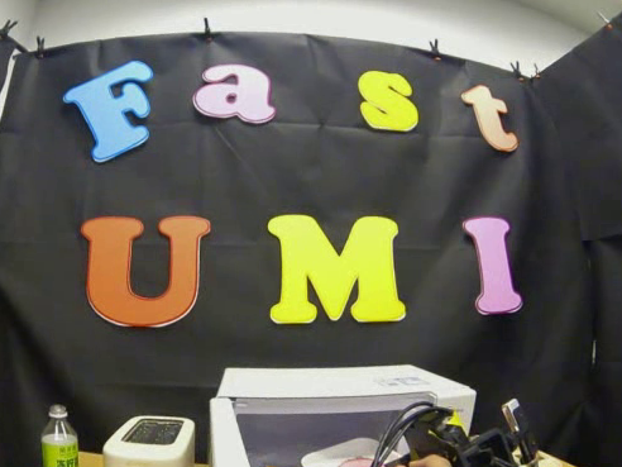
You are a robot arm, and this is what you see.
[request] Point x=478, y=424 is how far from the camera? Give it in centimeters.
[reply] 95.5 centimeters.
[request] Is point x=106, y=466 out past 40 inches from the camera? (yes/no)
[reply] No.
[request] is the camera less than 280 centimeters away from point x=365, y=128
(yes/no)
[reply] Yes.
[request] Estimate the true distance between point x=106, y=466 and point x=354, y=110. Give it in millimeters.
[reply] 1138 millimeters.
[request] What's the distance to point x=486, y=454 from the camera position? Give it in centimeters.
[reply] 36.5 centimeters.
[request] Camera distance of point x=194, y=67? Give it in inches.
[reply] 43.3 inches.
